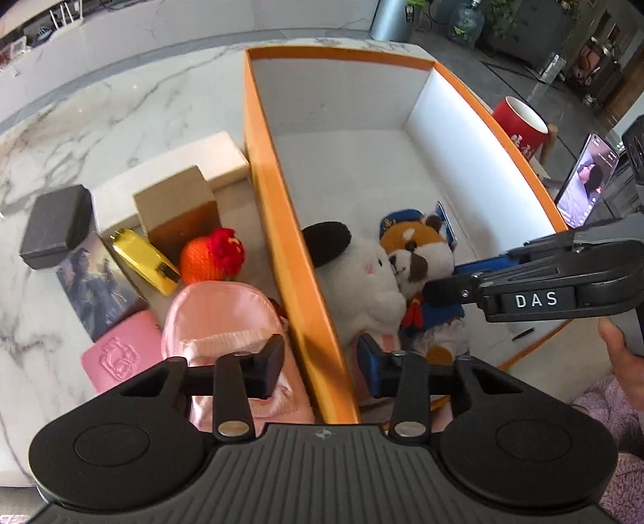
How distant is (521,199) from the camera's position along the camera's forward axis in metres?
0.224

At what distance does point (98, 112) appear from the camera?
0.998 feet

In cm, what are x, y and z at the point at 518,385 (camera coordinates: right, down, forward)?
(5.8, 3.4, 7.0)

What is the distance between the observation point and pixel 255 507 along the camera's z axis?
0.038 metres

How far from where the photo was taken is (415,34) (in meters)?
1.658

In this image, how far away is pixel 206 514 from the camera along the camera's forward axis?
3.5cm

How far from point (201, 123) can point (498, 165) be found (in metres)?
0.334

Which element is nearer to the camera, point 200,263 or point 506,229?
point 200,263

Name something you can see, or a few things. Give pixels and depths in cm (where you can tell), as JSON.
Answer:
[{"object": "pink case", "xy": [121, 355], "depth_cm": 17.7}, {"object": "phone", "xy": [584, 181]}, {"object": "picture card", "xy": [97, 282], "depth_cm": 19.2}, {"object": "cardboard box", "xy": [177, 210], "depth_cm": 19.4}, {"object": "orange-rimmed white box", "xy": [282, 226]}, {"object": "red mug", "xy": [519, 129], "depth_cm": 31.4}]

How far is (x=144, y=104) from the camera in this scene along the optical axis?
319 mm

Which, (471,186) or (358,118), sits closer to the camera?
(471,186)

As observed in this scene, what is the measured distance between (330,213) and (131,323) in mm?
199

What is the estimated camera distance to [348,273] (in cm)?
17.3

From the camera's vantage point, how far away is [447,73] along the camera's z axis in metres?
0.256

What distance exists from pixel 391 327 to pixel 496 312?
0.209 feet

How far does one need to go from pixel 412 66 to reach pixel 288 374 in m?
0.319

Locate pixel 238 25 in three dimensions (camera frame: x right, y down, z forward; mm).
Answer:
(-455, -1315, 1175)

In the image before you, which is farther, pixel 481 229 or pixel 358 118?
pixel 358 118
